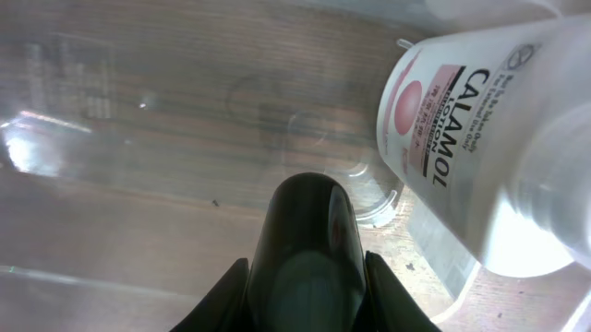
Q1. How far into the scene is the spot at pixel x=106, y=244, counting from the camera (cm)? Reply in plain English.
A1. Its depth is about 19.4 cm.

Q2. How far into the scene is the spot at pixel x=380, y=72, counting from the camera (cm)? Reply in plain English.
A2. Its depth is about 15.4 cm.

Q3. How far into the scene is the spot at pixel x=209, y=302, counting from the camera (cm)? Reply in plain English.
A3. Its depth is about 6.6 cm.

Q4. How far into the scene is the spot at pixel x=190, y=136, counting from the camera (cm)? Reply in plain English.
A4. Its depth is about 16.7 cm.

Q5. How far into the scene is the spot at pixel x=56, y=247, counting from the camera (cm)? Reply in plain English.
A5. Its depth is about 19.5 cm.

Q6. How far into the scene is the spot at pixel x=421, y=155, counting from the camera (cm)? Reply in plain English.
A6. Its depth is about 10.0 cm.

Q7. So how far is the spot at pixel x=190, y=136 from the spot at pixel x=421, y=155 (cm)? Reply in plain English.
A7. It's about 12.1 cm.

Q8. How far back from the lens is the spot at pixel x=501, y=84 (cm)? Reply in plain English.
A8. I'd estimate 7.0 cm.

